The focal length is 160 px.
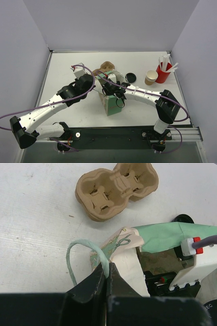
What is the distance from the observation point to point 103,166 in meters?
0.44

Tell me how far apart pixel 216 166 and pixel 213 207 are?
0.18m

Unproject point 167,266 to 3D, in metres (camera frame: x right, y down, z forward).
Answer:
(0.083, 0.030, 0.221)

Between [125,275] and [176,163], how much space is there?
1.711 ft

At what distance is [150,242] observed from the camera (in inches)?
6.83

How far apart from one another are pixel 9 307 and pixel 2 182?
1.322ft

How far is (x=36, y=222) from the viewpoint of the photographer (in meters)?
0.36

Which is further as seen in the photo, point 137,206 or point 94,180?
point 137,206

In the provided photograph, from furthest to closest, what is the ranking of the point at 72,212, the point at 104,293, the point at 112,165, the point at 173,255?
the point at 112,165 → the point at 72,212 → the point at 173,255 → the point at 104,293

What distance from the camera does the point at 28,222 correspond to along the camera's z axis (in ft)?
1.16

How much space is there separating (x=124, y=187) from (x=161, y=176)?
0.20 metres

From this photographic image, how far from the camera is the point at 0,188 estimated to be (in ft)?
1.13

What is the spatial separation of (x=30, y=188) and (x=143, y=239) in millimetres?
310

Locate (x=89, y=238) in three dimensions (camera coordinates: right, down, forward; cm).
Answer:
(-4.6, -1.4, 39.0)

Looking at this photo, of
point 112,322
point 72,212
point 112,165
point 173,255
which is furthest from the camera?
point 112,165

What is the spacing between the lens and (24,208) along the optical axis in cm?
35.4

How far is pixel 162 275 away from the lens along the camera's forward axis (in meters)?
0.21

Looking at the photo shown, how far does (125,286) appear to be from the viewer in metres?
0.09

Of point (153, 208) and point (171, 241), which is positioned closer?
point (171, 241)

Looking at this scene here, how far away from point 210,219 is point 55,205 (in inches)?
20.04

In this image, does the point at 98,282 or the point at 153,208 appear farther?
the point at 153,208

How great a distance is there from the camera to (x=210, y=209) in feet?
1.81

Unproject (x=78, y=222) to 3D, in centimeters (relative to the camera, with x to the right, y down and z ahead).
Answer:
(-7.0, -5.2, 38.9)
